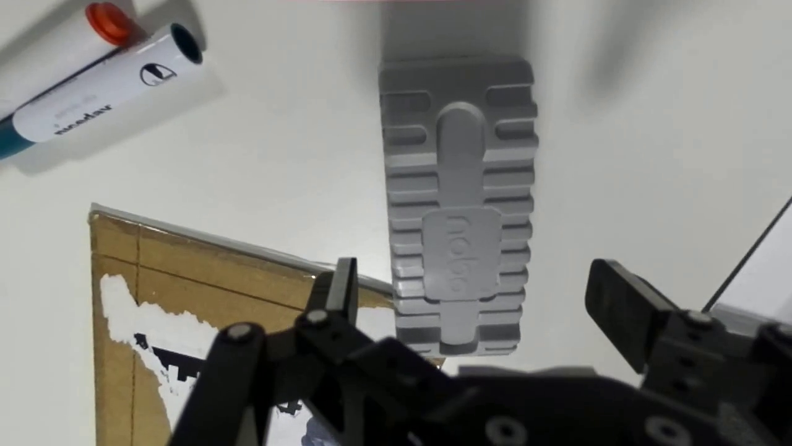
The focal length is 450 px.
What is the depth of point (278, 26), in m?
0.185
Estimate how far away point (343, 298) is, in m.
0.127
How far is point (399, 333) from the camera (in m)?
0.185
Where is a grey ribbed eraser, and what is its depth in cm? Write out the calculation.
Location: (460, 141)
Edges: (388, 211), (533, 203)
Span in pixels = √((533 - 388)² + (211 - 203)²) = 145 px
Actual span ≈ 5.2 cm
Distance = focal length · actual span / span in pixels = 450 · 5.2 / 145 = 16.1 cm
